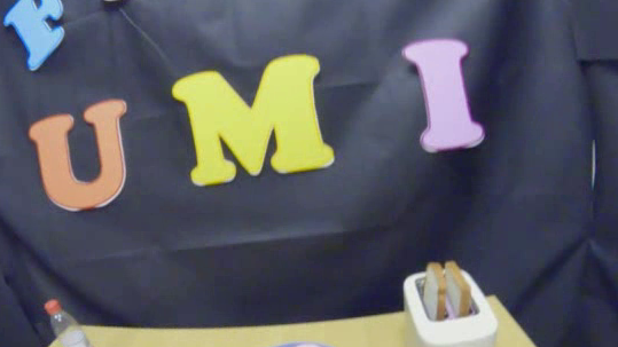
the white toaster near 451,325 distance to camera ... 42.2 centimetres
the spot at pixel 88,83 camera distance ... 75.1 centimetres
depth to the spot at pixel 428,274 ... 54.4 centimetres
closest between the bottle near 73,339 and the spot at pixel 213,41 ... the bottle near 73,339
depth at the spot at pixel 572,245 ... 71.3 centimetres
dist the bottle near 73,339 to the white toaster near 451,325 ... 65.0 centimetres
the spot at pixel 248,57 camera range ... 72.3 centimetres
